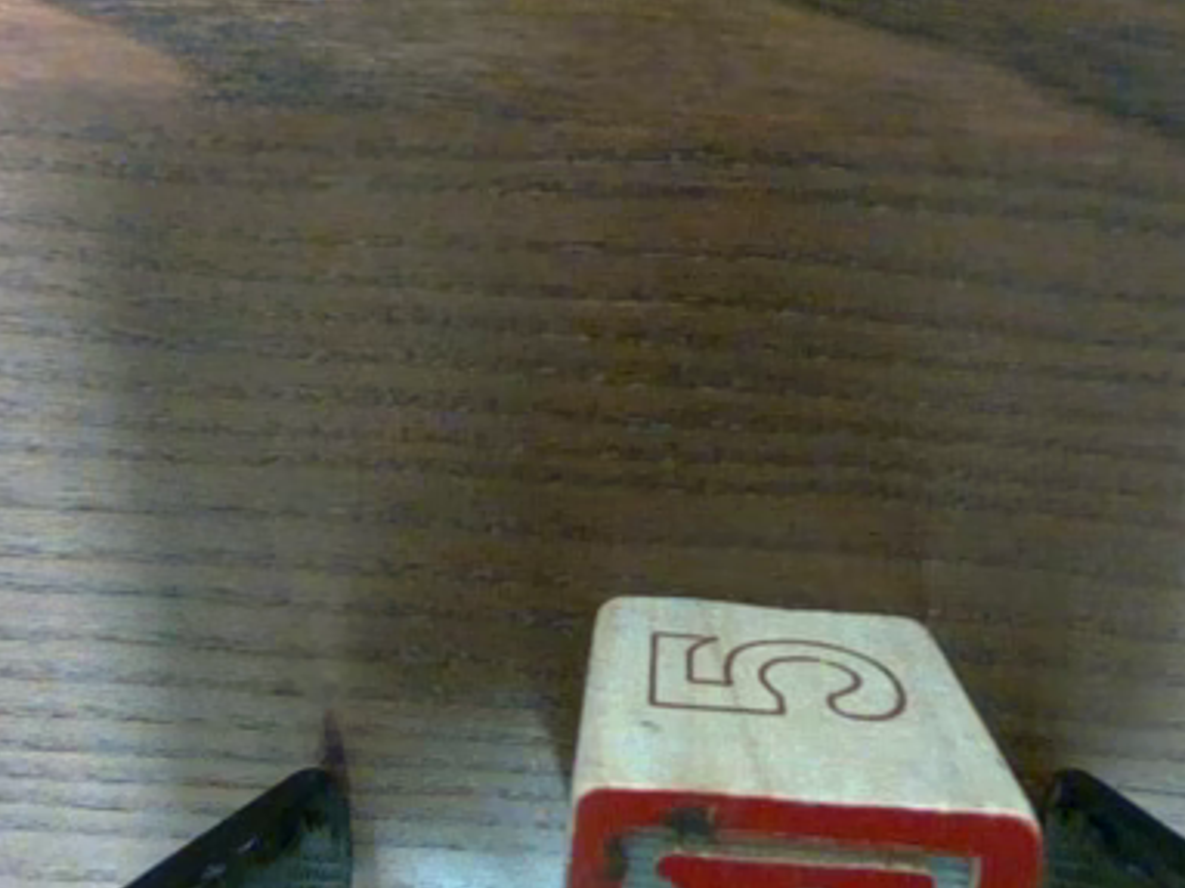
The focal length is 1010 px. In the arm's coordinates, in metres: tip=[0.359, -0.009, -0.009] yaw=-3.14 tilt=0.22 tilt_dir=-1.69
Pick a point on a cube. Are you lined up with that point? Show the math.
Cube: pixel (805, 840)
Where the gripper would land: (668, 813)
Offset right in the picture ≈ 0.008 m
Offset up in the picture ≈ 0.018 m (measured in the arm's xy plane; from this camera angle, the point appears below the landing spot)
Picture right, in the arm's axes = (cos(yaw), sin(yaw)) = (cos(-3.14), sin(-3.14)) = (-1.000, -0.002)
Picture up, in the arm's axes = (-sin(yaw), cos(yaw)) = (0.002, -1.000)
Move = offset right × picture right + offset up × picture up = 0.008 × (-1.000, -0.002) + 0.018 × (0.002, -1.000) = (-0.008, -0.018) m
Target = tip + move = (0.359, -0.009) + (-0.008, -0.018) = (0.351, -0.027) m
Length of the move = √((-0.008)² + (-0.018)²) = 0.01970 m
Lined up (within 0.02 m)? 0.01970 < 0.02, so yes
